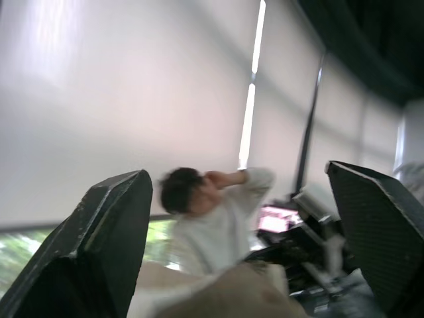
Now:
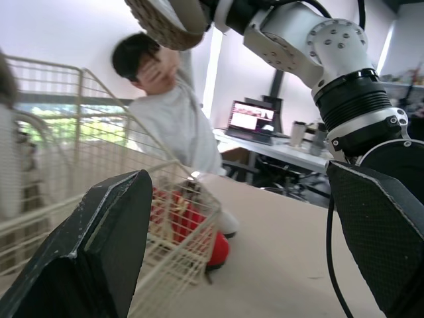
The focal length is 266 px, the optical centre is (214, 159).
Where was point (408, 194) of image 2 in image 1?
on the gripper
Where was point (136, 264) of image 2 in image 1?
on the gripper
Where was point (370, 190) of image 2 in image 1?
on the gripper
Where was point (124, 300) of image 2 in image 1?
on the gripper
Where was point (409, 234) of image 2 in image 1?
on the gripper
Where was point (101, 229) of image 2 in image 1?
on the gripper
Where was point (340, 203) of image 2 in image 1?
on the gripper
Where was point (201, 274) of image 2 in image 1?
out of view
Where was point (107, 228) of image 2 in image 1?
on the gripper
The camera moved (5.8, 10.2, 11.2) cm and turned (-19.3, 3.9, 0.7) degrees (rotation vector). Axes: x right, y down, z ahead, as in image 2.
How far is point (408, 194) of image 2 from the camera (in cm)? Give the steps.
Same point in image 1: it moves with the camera, so can't triangulate
Estimated depth ≈ 6.8 cm
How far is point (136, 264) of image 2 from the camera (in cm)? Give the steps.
Same point in image 1: it moves with the camera, so can't triangulate
Estimated depth ≈ 7.8 cm
